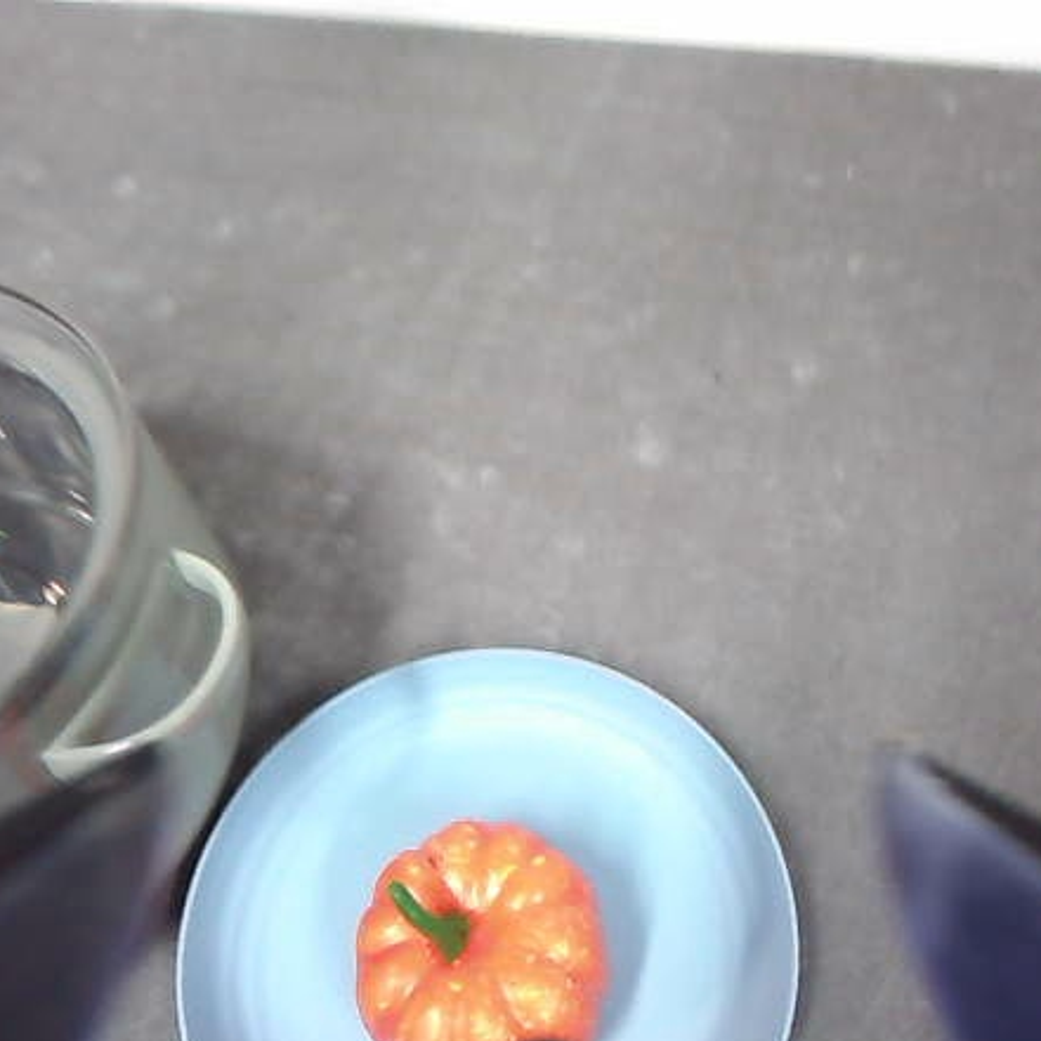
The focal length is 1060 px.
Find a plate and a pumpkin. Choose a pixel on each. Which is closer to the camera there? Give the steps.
Plate: at (699, 825), depth ≈ 37.7 cm
Pumpkin: at (485, 947), depth ≈ 30.8 cm
Depths: 30.8 < 37.7
Answer: pumpkin
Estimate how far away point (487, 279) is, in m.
0.563
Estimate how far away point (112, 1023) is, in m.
0.360
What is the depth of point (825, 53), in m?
0.664
